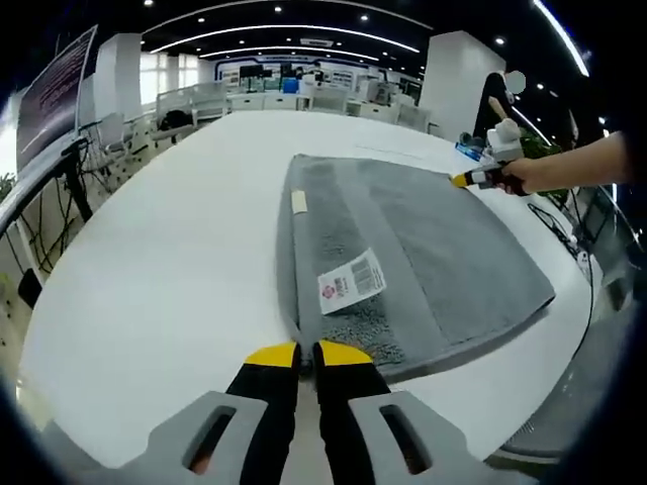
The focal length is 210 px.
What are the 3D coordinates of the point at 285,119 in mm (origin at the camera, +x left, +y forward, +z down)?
(113, 666, -453)

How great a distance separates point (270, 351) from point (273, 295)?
60 millimetres

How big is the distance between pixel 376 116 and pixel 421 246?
2766 mm

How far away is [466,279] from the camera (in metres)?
0.169

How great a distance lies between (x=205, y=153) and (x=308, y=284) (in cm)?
37.6

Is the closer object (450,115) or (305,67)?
(450,115)

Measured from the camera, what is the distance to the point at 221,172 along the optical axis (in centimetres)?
29.5

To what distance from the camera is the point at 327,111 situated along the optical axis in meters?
2.310

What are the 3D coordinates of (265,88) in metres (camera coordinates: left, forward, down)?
(1.291, 4.170, -3.943)

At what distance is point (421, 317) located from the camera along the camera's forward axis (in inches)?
5.36

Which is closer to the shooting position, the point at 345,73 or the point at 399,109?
the point at 399,109

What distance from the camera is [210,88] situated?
184.9 cm

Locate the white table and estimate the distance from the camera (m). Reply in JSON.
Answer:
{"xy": [172, 263], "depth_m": 0.157}

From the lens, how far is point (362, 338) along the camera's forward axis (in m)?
0.123

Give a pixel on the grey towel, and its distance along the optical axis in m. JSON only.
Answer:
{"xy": [404, 258], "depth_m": 0.182}

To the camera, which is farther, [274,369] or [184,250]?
[184,250]

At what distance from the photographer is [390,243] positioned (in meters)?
0.195

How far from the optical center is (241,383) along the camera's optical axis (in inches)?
2.64

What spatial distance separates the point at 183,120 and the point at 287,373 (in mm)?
2595
